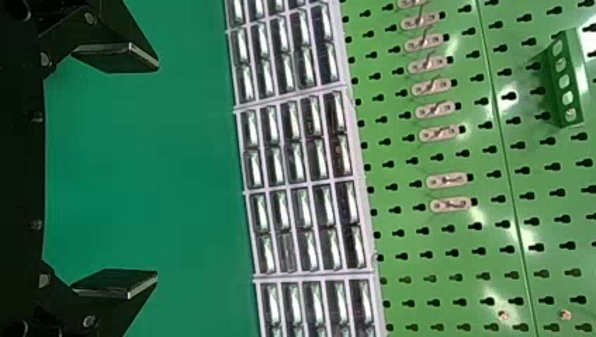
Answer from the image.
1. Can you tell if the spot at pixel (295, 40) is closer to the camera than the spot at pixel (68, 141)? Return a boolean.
False
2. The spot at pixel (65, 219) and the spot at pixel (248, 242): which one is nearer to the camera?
The spot at pixel (65, 219).
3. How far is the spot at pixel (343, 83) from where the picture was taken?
Approx. 0.540 m.
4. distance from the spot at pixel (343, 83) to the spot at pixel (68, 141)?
Approx. 0.412 m.
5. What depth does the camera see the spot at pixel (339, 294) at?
Approx. 0.526 m.
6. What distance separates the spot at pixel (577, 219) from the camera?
Approx. 0.560 m.
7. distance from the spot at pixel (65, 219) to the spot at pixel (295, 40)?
Approx. 0.462 m.
